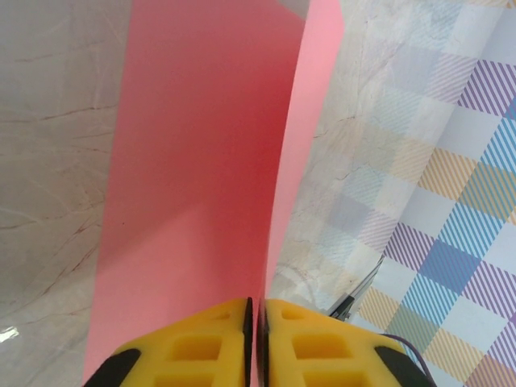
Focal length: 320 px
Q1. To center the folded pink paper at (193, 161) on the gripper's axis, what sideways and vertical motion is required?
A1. left 0.021 meters and up 0.036 meters

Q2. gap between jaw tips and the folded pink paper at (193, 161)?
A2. 0.052 meters

